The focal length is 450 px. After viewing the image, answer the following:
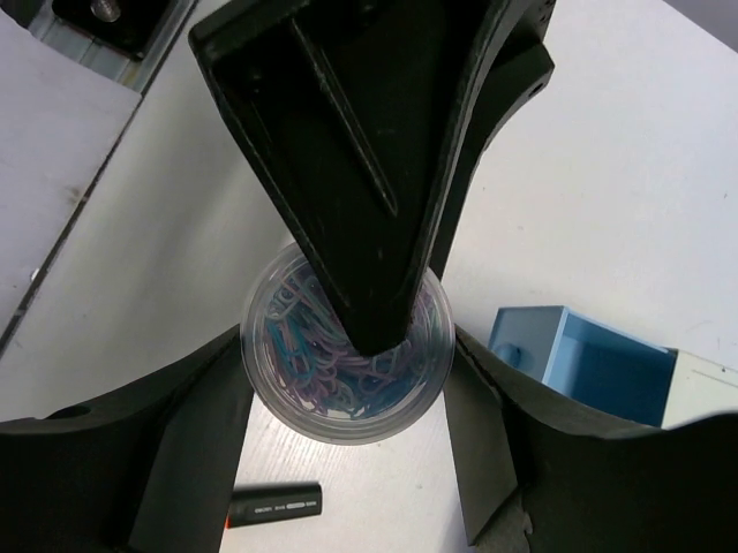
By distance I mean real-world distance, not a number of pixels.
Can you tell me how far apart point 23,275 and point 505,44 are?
1.158 ft

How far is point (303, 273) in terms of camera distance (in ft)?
0.418

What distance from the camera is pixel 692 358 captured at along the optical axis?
278mm

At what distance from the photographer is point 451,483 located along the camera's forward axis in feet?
1.321

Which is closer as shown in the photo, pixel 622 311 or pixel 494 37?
pixel 494 37

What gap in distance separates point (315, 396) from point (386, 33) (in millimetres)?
92

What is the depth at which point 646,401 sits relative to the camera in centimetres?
31.0

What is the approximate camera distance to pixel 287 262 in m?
0.128

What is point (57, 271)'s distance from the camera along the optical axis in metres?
0.335

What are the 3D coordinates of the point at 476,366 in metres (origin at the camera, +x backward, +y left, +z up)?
(-0.105, -0.025, -0.020)

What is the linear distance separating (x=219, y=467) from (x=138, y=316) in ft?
0.913

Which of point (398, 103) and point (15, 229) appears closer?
point (398, 103)

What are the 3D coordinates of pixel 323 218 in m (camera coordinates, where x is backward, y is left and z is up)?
(-0.109, 0.011, 0.016)

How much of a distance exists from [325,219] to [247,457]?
12.13 inches

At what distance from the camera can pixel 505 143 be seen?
17.30 inches

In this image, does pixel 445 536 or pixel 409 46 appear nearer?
pixel 409 46

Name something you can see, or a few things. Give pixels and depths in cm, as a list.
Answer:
- jar [298,369]: 12.4 cm
- black marker [271,507]: 35.0 cm

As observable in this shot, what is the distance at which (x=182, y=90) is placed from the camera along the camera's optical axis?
36.6cm
